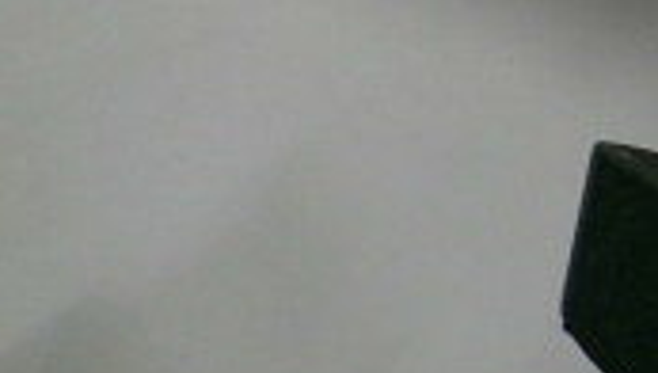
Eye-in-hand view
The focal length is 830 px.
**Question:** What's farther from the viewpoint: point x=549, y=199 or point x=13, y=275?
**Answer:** point x=549, y=199

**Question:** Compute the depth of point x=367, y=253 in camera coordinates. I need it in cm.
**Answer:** 16.8 cm

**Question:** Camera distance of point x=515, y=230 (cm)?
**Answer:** 18.6 cm

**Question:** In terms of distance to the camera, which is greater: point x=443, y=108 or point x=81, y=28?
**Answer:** point x=443, y=108

